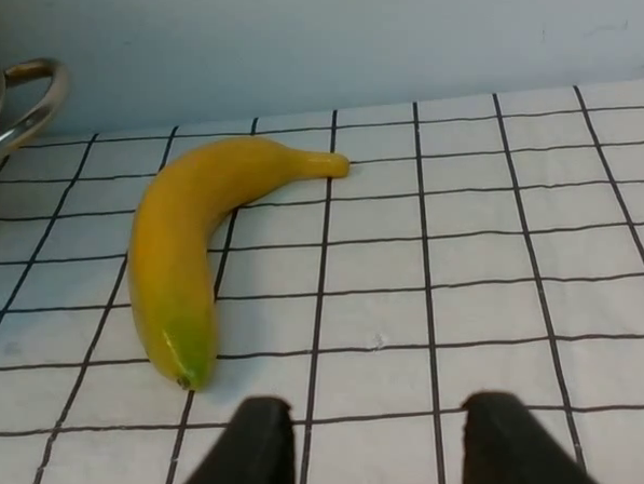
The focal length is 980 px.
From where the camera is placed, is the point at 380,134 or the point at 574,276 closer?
the point at 574,276

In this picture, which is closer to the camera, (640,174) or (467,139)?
(640,174)

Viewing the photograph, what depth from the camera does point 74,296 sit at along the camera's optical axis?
458 mm

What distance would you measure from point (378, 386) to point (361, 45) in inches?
10.14

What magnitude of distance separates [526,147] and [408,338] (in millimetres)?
171

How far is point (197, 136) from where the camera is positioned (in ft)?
1.920

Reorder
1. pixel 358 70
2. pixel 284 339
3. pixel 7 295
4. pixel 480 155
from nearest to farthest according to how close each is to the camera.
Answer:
pixel 284 339, pixel 7 295, pixel 480 155, pixel 358 70

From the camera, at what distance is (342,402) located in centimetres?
37.6

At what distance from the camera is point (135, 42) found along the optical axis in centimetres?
57.6

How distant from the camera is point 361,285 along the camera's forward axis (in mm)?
438

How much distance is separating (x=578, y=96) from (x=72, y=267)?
0.303 meters

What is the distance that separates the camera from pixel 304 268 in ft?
1.493

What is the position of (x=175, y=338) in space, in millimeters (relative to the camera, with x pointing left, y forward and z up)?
(57, 382, -37)

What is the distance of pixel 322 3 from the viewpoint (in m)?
0.558

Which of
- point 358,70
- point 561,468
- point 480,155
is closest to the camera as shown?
point 561,468

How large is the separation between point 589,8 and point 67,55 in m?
0.307

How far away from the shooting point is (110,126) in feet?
2.000

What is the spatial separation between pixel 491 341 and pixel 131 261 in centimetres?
15.8

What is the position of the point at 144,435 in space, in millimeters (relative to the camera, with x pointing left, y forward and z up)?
(67, 375, -73)

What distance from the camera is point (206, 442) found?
0.368 metres

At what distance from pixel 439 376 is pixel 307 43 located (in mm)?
261

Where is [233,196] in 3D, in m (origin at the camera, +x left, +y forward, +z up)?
(0.045, 0.496, 0.023)

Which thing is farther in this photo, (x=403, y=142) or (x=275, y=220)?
(x=403, y=142)
